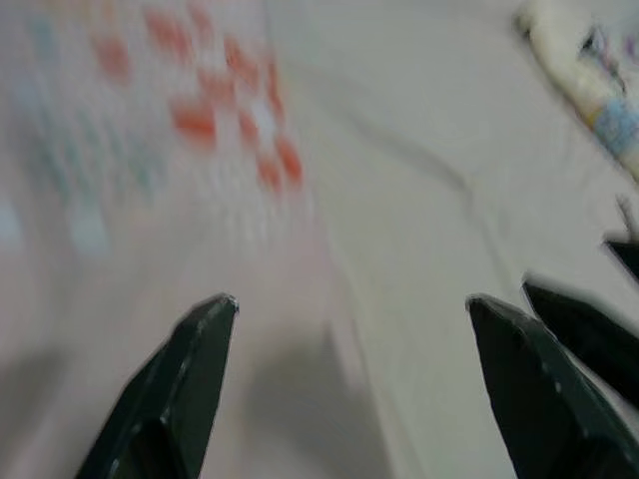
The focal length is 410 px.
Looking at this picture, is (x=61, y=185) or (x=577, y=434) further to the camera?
(x=61, y=185)

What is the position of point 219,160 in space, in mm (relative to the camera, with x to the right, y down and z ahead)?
(-74, -56, 290)

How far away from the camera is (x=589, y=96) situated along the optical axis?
1.01m

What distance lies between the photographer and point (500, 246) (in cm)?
64.2

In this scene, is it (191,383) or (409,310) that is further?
(409,310)

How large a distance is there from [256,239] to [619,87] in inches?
50.98

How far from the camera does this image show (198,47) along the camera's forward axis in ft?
1.08

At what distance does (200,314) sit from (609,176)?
113.2 cm

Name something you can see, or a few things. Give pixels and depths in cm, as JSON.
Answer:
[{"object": "spotted fabric", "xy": [151, 180], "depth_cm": 25.4}]

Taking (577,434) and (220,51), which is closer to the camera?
(577,434)

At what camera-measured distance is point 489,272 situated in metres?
0.60

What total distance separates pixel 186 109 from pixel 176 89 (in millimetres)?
18

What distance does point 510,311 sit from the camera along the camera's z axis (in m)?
0.10

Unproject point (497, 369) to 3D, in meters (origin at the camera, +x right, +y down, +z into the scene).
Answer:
(0.040, 0.031, 0.093)

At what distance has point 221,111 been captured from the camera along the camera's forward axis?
314mm

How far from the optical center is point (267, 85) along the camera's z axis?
385 mm

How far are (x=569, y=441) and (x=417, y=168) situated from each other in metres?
0.60

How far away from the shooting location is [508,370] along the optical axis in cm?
8.8
